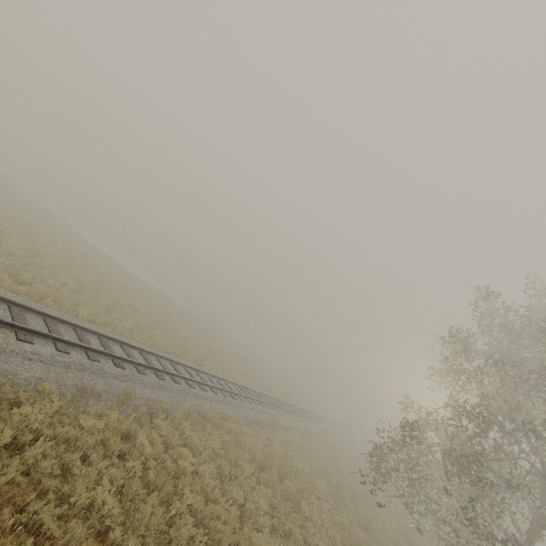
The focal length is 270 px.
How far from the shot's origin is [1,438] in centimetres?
515

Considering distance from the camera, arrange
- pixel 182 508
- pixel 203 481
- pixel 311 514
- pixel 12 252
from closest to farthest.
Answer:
pixel 182 508, pixel 203 481, pixel 311 514, pixel 12 252

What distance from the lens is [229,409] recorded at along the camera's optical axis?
15.1m

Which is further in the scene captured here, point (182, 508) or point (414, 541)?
point (414, 541)

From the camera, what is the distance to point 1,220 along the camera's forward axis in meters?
17.6

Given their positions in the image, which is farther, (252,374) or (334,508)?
(252,374)

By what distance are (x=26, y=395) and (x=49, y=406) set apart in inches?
22.8

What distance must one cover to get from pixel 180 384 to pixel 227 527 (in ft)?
21.6

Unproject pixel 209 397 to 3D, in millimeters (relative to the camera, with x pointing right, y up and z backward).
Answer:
(-3296, -6481, -14156)

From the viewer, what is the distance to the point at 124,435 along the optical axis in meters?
8.06

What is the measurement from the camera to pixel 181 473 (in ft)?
26.2

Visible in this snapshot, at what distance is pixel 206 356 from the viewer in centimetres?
2439

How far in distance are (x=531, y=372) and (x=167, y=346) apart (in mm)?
17566

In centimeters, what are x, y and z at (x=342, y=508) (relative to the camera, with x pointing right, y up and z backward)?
(366, -1241, -1437)

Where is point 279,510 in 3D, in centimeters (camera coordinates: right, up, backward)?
(23, -868, -998)

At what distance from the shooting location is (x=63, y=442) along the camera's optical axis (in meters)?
6.36

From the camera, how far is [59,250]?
71.4 ft

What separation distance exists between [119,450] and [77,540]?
2385mm

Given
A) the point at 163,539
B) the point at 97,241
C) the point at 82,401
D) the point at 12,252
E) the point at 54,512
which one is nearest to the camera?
the point at 54,512

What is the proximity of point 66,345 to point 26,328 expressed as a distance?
128 cm

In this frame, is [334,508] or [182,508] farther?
[334,508]

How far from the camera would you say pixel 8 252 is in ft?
44.0
